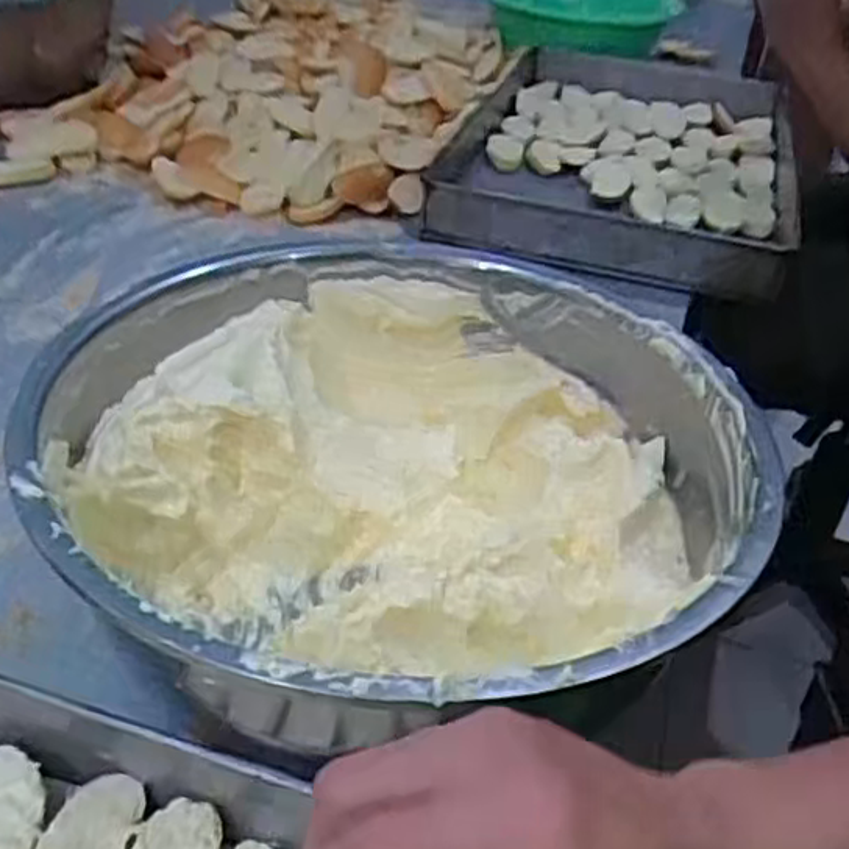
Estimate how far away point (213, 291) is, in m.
0.470
